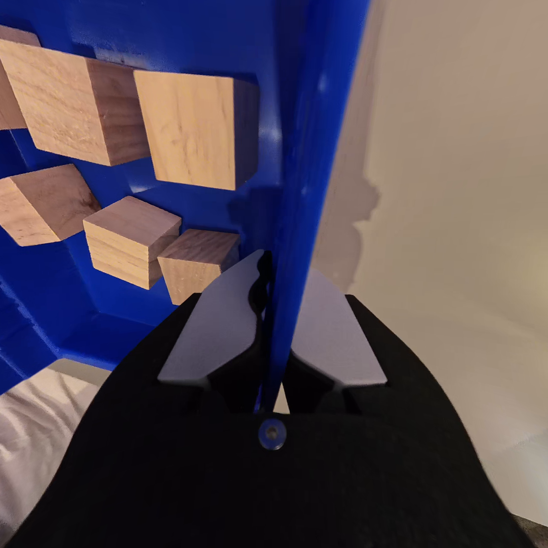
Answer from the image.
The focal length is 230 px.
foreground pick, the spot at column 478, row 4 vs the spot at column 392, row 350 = The spot at column 392, row 350
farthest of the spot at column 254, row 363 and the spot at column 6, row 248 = The spot at column 6, row 248
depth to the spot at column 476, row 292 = 17.7 centimeters
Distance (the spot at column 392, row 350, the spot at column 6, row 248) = 24.4 centimeters
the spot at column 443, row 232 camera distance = 15.9 centimeters
